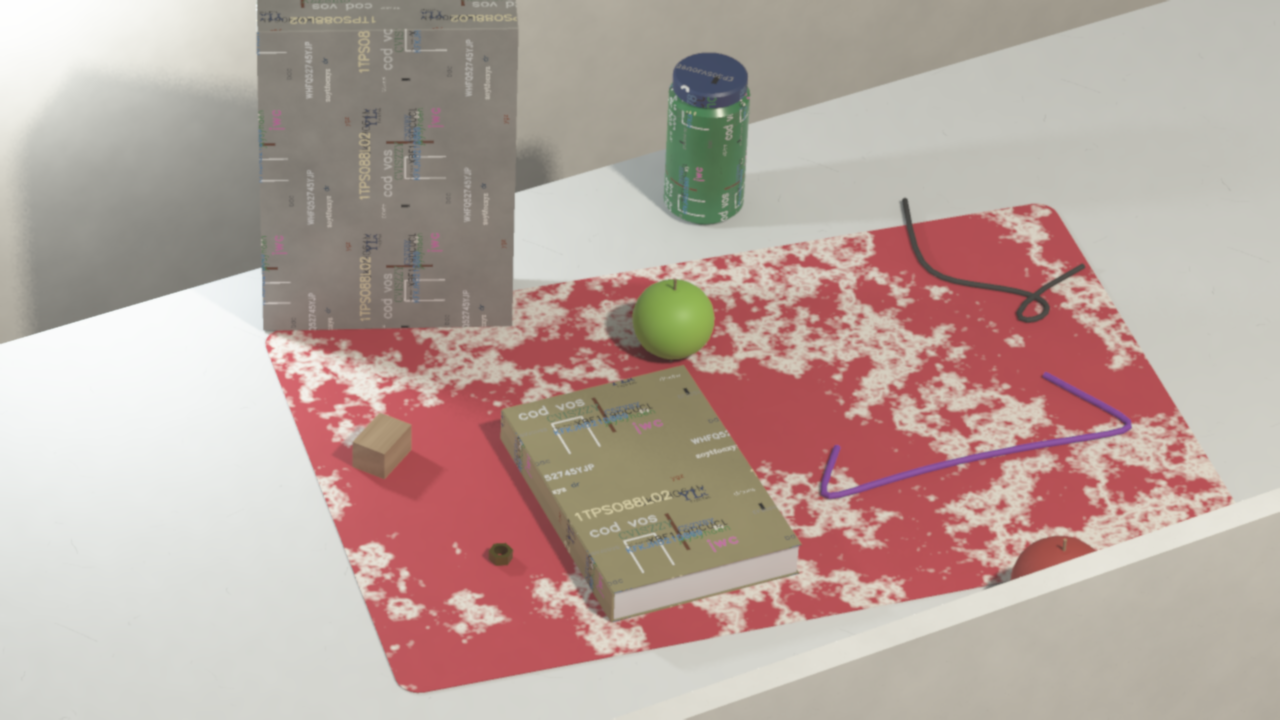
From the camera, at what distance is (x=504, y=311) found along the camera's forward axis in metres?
3.644

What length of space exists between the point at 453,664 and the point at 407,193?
0.408 metres

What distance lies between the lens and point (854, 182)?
12.524 ft

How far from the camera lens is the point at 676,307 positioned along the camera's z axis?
359.3 centimetres

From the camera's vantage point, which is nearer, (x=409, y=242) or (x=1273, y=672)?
(x=1273, y=672)

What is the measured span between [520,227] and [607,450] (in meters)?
0.320

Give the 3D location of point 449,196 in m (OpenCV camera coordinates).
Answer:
(-0.147, -0.126, 3.568)

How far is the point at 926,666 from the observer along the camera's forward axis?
299.9 centimetres

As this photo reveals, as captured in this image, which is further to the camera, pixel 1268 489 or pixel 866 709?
pixel 1268 489

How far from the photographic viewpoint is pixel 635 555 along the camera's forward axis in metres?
3.408

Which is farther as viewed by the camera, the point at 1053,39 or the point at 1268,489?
the point at 1053,39

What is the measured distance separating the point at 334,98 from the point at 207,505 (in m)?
0.322

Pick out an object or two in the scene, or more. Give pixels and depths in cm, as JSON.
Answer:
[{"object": "box", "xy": [387, 162], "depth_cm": 354.3}, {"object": "book", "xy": [649, 493], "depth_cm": 346.2}]

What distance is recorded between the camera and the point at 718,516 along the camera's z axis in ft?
11.300

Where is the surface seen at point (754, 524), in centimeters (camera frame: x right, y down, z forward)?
(8.5, 12.2, 343.9)

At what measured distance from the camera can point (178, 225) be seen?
152.89 inches

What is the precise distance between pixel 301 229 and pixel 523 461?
258 millimetres

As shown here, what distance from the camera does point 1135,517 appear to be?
3504mm
